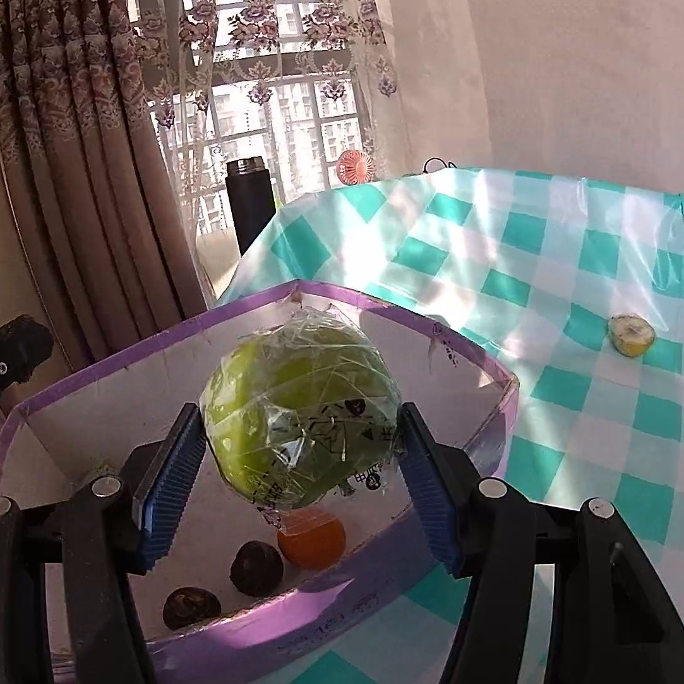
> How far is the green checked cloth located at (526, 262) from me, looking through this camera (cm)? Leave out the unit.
44.7
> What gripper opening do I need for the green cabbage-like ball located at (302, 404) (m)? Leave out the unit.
0.054
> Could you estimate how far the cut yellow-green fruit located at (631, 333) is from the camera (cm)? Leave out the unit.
31.9
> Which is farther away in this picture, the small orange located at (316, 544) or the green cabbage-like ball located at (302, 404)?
small orange
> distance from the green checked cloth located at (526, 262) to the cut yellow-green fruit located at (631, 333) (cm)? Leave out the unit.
17.3
